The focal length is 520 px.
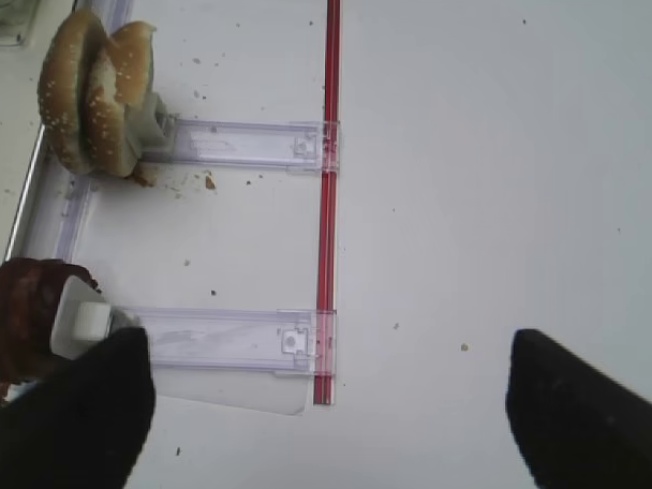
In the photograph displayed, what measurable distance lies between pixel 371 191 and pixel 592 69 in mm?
206

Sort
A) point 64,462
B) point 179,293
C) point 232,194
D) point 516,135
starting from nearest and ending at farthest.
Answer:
point 64,462 → point 179,293 → point 232,194 → point 516,135

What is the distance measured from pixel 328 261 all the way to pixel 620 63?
0.282 meters

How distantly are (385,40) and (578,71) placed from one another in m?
0.151

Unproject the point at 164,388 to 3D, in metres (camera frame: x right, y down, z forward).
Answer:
(-0.093, 0.083, 0.307)

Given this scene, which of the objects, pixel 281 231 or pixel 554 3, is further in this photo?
pixel 554 3

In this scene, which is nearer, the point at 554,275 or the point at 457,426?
the point at 457,426

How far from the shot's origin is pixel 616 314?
33.4 cm

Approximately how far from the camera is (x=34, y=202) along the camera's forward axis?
0.343 metres

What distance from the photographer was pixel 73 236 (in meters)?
0.337

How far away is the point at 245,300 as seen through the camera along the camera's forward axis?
1.073 feet

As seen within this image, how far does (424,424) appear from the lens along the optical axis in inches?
12.04

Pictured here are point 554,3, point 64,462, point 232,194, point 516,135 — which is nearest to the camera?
point 64,462

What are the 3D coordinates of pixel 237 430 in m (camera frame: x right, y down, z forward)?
(-0.050, 0.105, 0.301)

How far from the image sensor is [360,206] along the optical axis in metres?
0.353

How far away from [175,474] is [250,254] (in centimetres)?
13.1

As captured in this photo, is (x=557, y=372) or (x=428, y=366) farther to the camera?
(x=428, y=366)

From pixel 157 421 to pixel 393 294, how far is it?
0.512 feet

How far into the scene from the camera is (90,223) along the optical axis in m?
0.341

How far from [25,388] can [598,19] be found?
1.578 feet

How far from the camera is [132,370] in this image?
0.358ft

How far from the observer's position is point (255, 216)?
348 millimetres

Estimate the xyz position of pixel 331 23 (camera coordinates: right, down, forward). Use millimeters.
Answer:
(5, -175, 408)
